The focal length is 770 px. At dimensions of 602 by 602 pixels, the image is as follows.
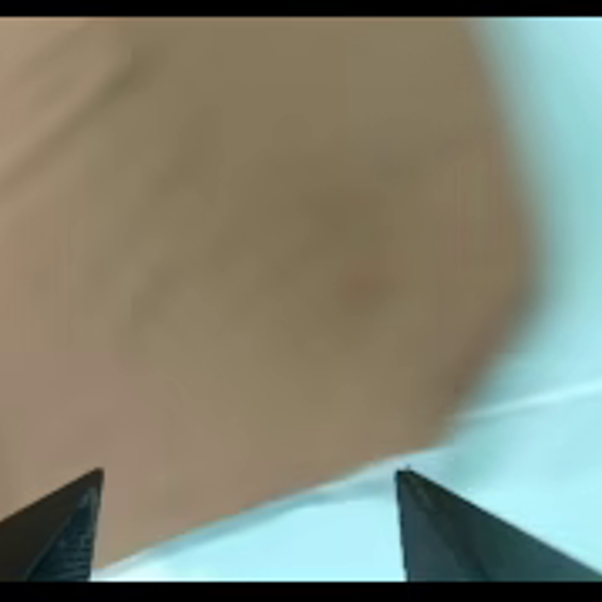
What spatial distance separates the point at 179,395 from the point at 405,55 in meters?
0.149

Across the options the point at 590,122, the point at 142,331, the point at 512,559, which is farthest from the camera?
the point at 142,331

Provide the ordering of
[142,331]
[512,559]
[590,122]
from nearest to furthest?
[512,559]
[590,122]
[142,331]

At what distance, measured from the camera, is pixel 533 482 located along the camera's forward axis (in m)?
0.227

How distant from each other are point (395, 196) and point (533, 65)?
51 mm

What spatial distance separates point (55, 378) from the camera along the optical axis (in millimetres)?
335

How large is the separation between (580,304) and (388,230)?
0.058m

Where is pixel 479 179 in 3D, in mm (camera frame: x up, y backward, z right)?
(33, -219, 49)

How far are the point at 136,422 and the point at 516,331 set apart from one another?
162 millimetres

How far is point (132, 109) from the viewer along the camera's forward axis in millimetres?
284

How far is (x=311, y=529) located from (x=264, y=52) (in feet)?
0.538

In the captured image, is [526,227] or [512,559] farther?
[526,227]

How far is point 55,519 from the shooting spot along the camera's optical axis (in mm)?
154

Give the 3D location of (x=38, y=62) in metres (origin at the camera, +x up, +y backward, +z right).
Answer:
(0.095, -0.306, -0.105)

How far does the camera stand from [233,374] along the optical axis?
28.0 centimetres

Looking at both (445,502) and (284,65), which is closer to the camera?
(445,502)

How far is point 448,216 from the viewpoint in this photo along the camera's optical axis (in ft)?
0.740

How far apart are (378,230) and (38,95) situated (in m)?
0.160

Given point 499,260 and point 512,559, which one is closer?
point 512,559

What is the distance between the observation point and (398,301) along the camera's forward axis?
0.239 m

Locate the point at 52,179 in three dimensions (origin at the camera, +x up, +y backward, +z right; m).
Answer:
(0.050, -0.314, -0.102)

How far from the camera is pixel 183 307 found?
0.942ft

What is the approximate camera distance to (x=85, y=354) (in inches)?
12.66
